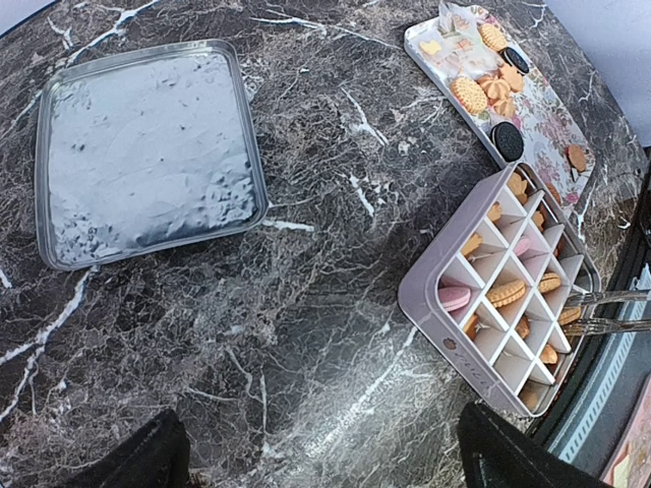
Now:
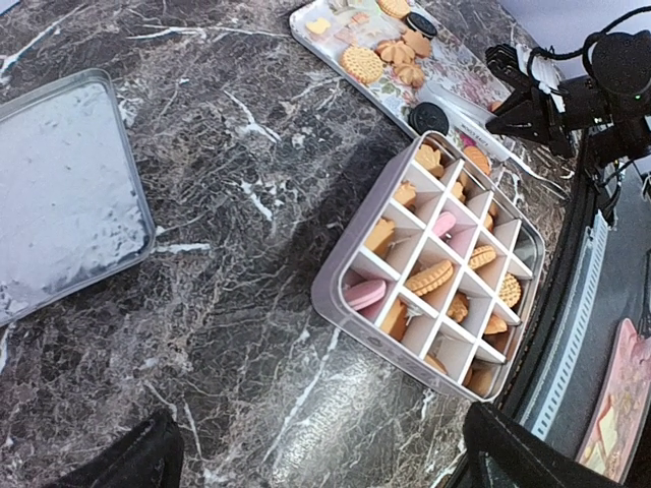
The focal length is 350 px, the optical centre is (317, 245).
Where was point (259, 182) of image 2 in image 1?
[366, 179]
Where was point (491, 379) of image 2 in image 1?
[538, 399]
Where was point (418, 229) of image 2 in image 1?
[502, 247]
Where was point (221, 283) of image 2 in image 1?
[319, 265]
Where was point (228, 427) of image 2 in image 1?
[298, 405]
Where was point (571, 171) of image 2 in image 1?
[627, 222]
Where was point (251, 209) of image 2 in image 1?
[356, 203]
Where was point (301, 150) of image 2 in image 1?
[405, 158]
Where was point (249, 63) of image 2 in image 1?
[365, 67]
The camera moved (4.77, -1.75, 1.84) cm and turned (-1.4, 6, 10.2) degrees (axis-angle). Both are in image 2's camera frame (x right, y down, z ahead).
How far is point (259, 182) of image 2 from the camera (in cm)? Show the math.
Same point in image 1: (366, 179)
Lens distortion: small
Corrected for the turn = (366, 179) rotated by (1.4, -6, -10.2) degrees = (316, 166)
Parallax in x = 316 − 259 = 57 px
Pixels from centre = 316 − 317 = -1 px
Depth = (focal length × move right − pixels from centre × move ahead) ÷ parallax = (350 × 4.77 − (-1) × 1.84) ÷ 57 = (1669.5 − (-1.84)) ÷ 57 = 1671.34 ÷ 57 = 29.3 cm
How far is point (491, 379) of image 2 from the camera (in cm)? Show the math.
Same point in image 1: (538, 399)
Lens distortion: too large to triangulate
Estimated depth ≈ 27.2 cm
